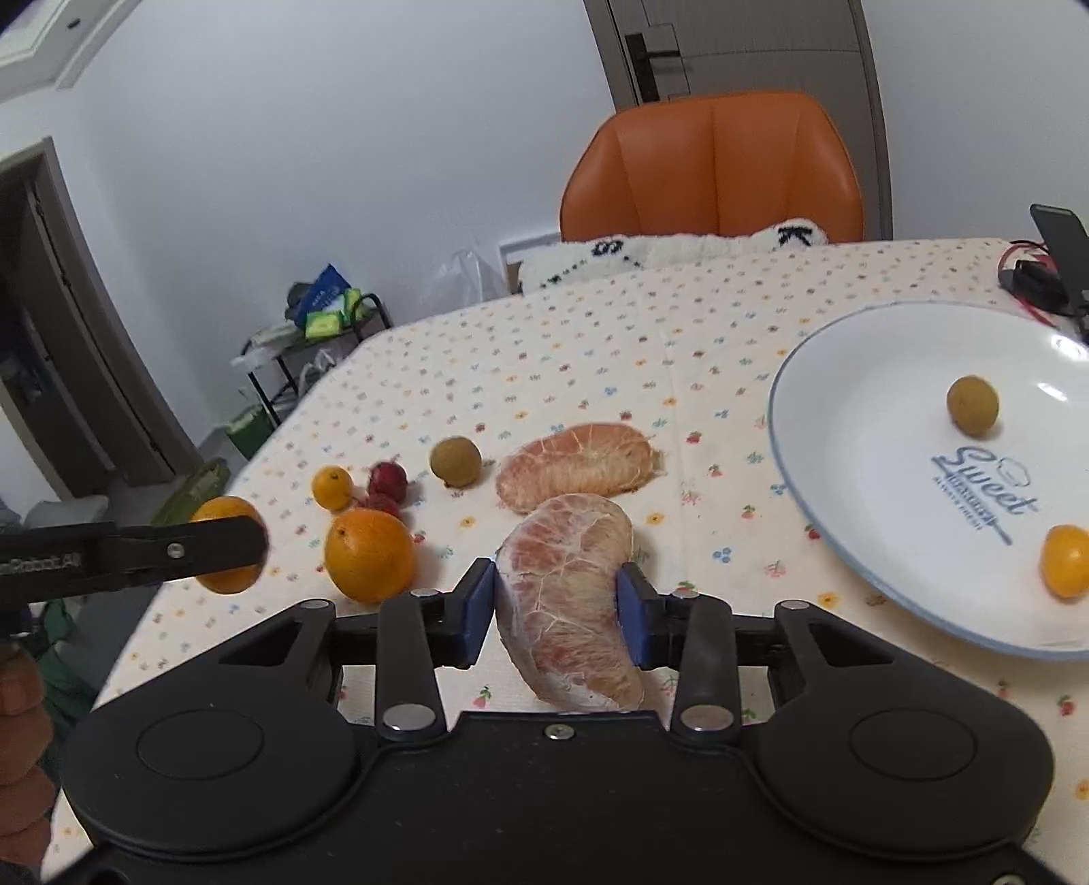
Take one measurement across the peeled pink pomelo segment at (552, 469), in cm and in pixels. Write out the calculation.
Actual size ≈ 7.3 cm
Endpoints: (496, 481), (652, 448)
Size in pixels = √((652 − 496)² + (481 − 448)²) = 159 px
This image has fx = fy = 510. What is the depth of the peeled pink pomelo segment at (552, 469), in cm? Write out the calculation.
Depth = focal length × actual size / size in pixels = 510 × 7.3 / 159 = 23.4 cm
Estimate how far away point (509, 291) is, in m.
1.635
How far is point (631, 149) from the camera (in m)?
0.705
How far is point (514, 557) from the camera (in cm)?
13.4
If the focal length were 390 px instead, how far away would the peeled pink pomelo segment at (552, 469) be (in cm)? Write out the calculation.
Depth = focal length × actual size / size in pixels = 390 × 7.3 / 159 = 17.9 cm
